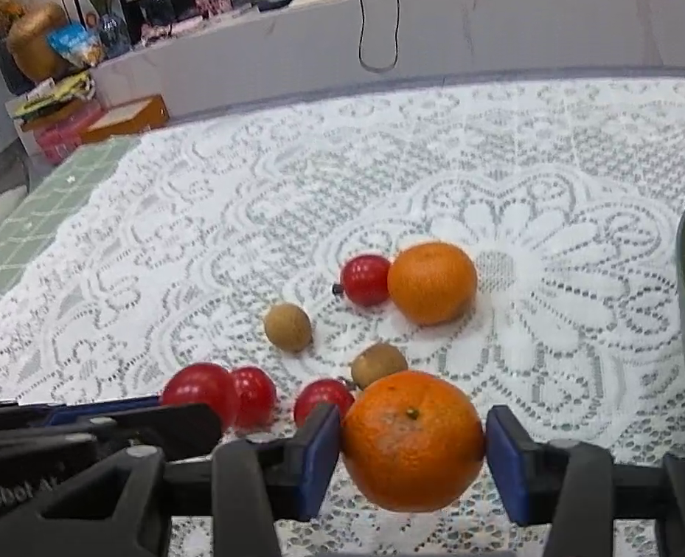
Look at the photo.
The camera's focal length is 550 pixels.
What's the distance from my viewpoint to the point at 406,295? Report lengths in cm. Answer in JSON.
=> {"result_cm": 29.1}
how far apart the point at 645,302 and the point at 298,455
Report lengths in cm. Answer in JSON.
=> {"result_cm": 23.8}
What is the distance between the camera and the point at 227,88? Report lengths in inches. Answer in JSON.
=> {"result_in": 75.6}
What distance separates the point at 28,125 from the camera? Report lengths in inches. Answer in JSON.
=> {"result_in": 80.1}
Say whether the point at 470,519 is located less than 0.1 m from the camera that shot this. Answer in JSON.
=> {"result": false}
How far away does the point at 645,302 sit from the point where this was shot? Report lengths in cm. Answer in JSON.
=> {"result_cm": 27.2}
